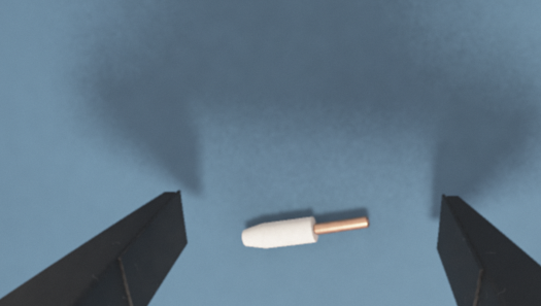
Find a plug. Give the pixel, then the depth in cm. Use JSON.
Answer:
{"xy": [298, 231], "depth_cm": 13.9}

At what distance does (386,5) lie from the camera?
0.433 feet

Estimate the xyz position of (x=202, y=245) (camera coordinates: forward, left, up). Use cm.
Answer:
(15.9, 2.5, -3.4)

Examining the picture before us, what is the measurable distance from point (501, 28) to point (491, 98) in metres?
0.023

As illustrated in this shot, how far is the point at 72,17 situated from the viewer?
170mm

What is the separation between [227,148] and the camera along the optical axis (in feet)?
0.501

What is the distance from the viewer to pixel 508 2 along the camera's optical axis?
0.393ft

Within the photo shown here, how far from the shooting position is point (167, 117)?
0.521 ft

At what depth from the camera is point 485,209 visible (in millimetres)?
129

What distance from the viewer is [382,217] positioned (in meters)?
0.139

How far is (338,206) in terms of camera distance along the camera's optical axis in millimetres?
143

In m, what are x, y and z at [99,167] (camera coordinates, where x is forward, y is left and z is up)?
(0.171, 0.070, -0.006)
